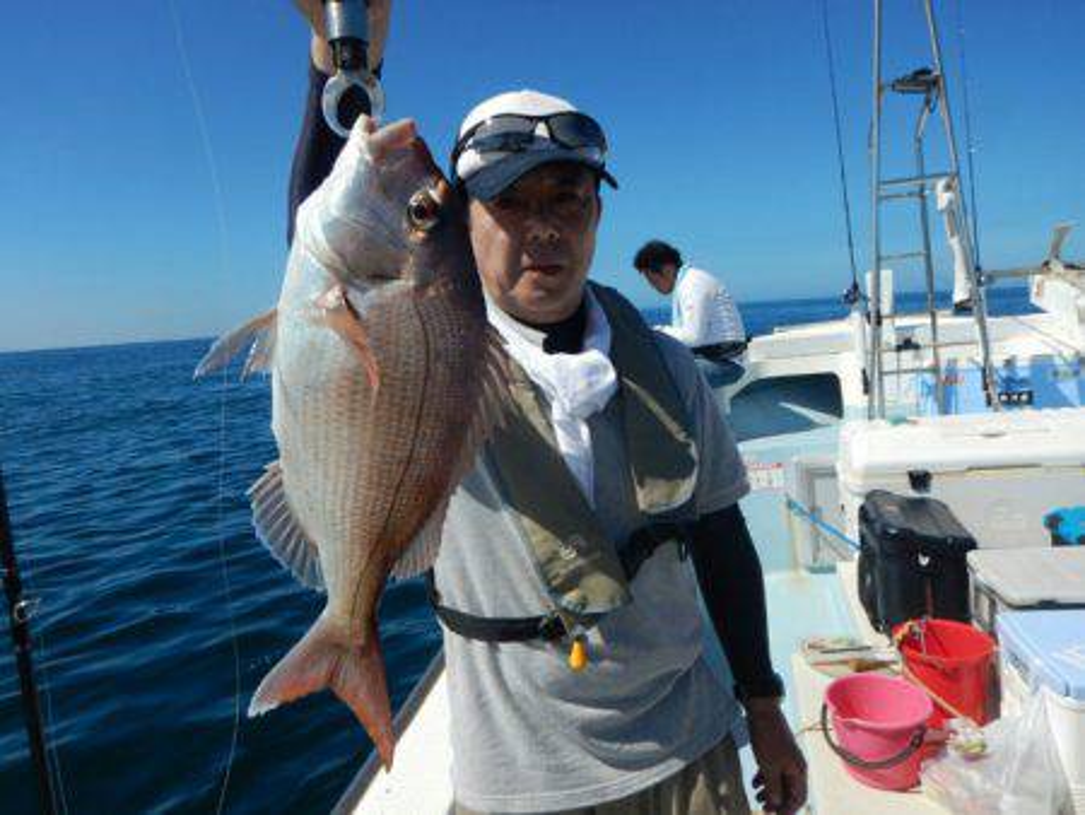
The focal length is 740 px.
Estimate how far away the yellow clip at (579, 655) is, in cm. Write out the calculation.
Edges: (578, 635), (578, 670)
Real size ≈ 7.2 cm
Size in the image = 670 - 635 = 35 px
Distance from the camera = focal length * real size / size in the image = 740 * 7.2 / 35 = 152.2 cm
